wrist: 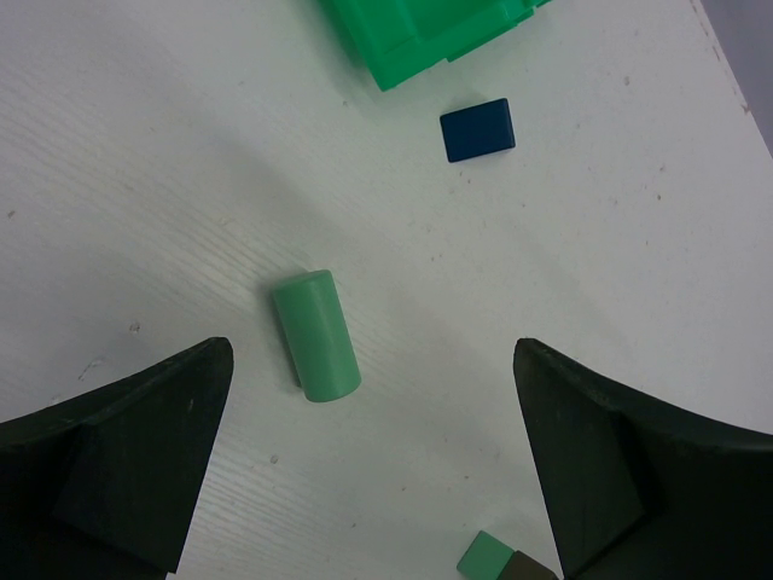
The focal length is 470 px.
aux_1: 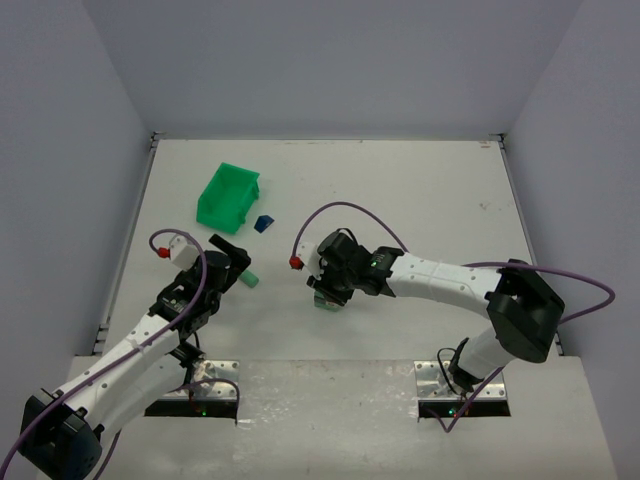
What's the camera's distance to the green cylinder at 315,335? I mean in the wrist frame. 21.5 cm.
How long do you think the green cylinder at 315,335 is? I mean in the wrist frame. 6.1 cm.
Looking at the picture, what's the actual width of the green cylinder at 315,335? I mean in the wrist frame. 2.9 cm.
